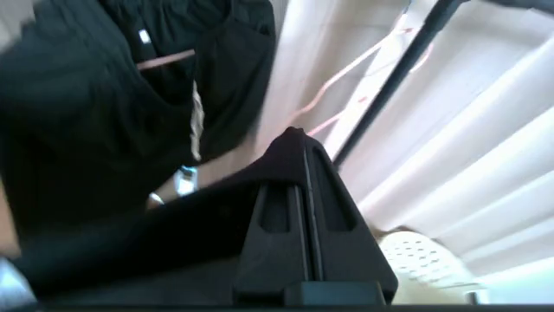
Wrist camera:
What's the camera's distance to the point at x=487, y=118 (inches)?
I'd estimate 25.5 inches.

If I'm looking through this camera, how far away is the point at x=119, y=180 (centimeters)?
Approximately 50.1 centimeters.

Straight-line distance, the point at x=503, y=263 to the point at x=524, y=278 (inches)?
About 3.0 inches.

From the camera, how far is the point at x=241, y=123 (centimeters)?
65.5 centimeters from the camera.

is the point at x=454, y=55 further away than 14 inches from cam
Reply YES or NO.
YES

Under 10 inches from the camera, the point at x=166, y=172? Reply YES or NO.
NO

